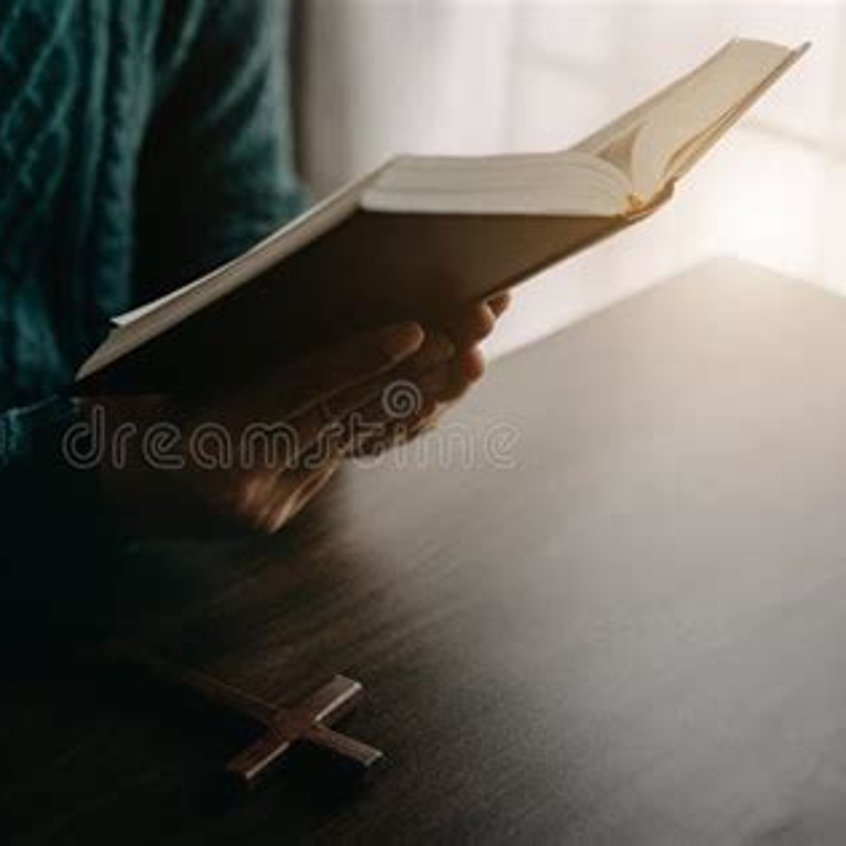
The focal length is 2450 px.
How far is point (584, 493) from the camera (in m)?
0.98
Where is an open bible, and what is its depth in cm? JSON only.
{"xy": [427, 239], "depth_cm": 79.2}
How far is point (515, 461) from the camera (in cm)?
100.6
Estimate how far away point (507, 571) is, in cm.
93.3
